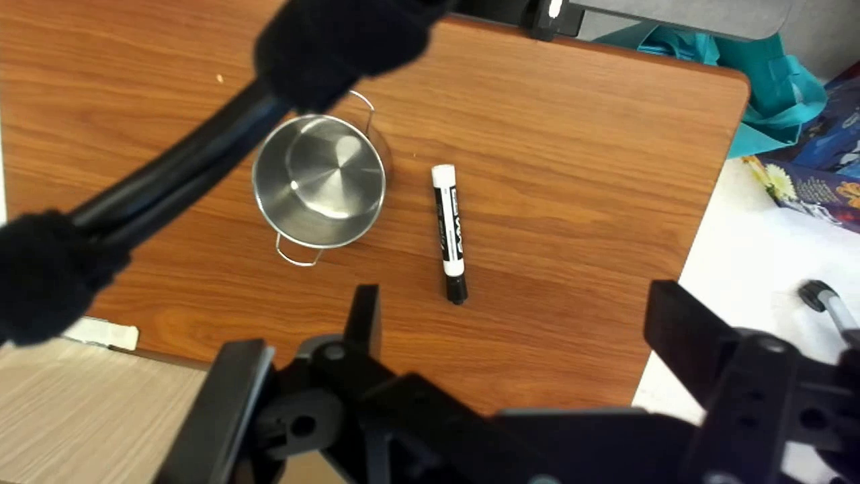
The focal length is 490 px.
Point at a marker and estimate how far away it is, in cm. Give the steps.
Position in the image: (443, 170)
Edge pixels: (442, 164), (457, 304)
Size in pixels = √((457 − 442)² + (304 − 164)²) = 141 px
Physical size ≈ 12.4 cm
Depth = focal length × physical size ÷ size in pixels = 490 × 12.4 ÷ 141 = 43.1 cm
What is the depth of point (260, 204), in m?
0.364
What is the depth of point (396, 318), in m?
0.463
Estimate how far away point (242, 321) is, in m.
0.474
